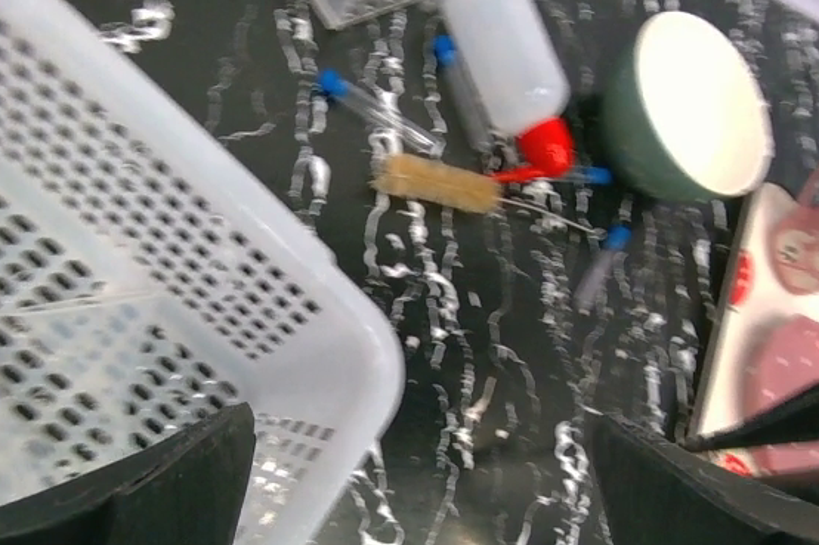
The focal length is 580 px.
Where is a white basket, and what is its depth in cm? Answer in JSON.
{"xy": [93, 188], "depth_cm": 26.1}
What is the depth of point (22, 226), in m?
0.279
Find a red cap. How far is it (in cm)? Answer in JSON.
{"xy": [546, 144], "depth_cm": 41.1}
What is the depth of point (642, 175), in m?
0.460
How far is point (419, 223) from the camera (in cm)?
39.6
